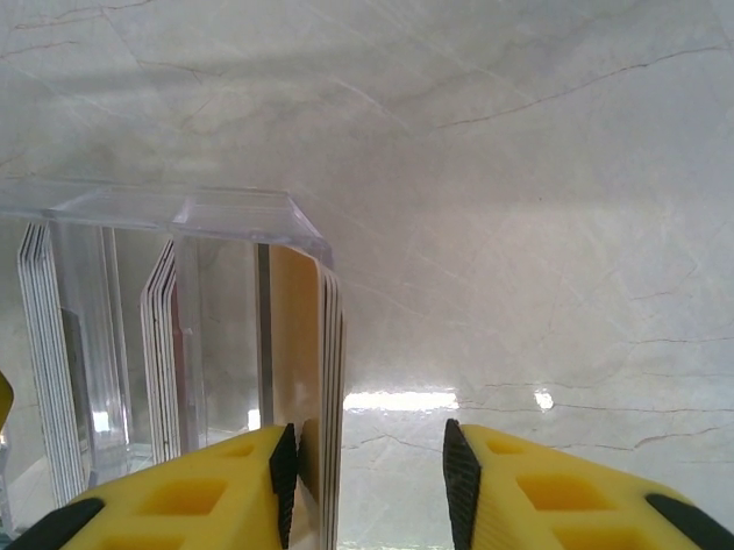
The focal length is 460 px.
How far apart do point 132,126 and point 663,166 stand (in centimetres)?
16.8

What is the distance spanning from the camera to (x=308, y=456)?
102 mm

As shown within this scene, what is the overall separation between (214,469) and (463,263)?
104 mm

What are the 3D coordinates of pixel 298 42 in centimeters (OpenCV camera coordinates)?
(-2.1, -7.0, 13.7)

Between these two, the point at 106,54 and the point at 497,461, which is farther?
the point at 106,54

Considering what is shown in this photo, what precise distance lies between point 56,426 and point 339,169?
108 mm

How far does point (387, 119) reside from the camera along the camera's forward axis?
0.141 meters

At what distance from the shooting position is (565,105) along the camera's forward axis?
0.137 meters

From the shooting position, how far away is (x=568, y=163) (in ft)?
0.464

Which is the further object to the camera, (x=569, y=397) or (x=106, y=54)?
(x=569, y=397)

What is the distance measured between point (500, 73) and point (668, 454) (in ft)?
0.480

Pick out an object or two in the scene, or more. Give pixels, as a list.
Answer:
- orange-tan cards (312, 347)

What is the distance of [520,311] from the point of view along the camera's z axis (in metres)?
0.155

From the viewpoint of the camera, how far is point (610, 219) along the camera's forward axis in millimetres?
145

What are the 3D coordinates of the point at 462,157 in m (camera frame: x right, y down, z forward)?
(0.030, -0.037, 0.143)

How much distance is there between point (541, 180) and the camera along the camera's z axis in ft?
0.470

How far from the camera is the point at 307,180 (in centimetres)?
14.8

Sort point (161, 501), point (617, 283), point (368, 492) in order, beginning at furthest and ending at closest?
point (368, 492)
point (617, 283)
point (161, 501)
